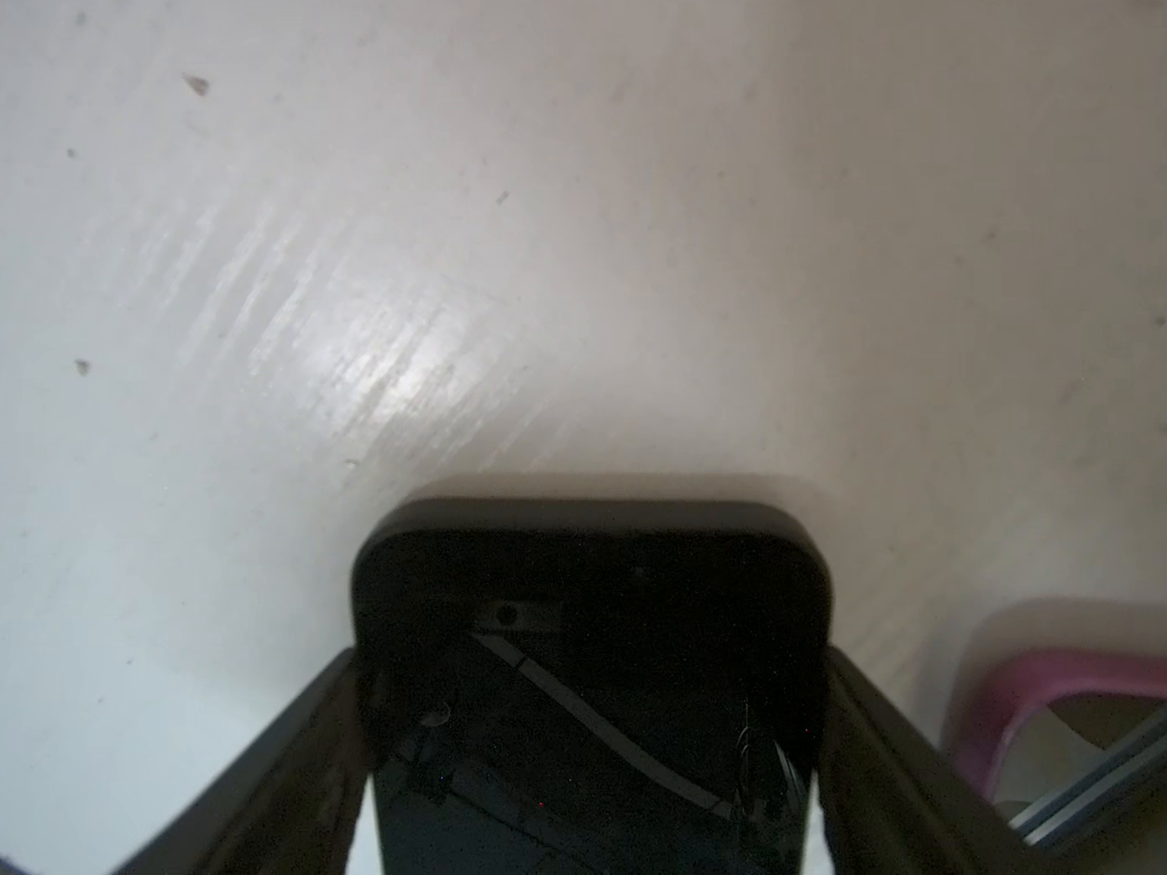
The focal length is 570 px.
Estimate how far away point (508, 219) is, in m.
0.078
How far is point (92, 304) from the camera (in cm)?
8.0
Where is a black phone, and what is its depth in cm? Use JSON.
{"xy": [668, 736], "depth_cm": 8.8}
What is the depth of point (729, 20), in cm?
7.3
